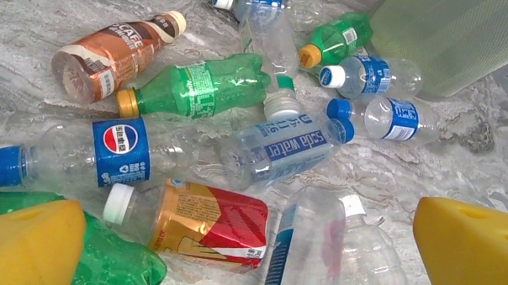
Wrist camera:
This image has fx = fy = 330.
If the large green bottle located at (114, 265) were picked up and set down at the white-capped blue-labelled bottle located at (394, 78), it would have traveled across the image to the right.
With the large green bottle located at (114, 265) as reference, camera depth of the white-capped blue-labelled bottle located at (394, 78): farther.
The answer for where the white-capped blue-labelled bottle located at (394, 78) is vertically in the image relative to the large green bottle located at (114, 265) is up.
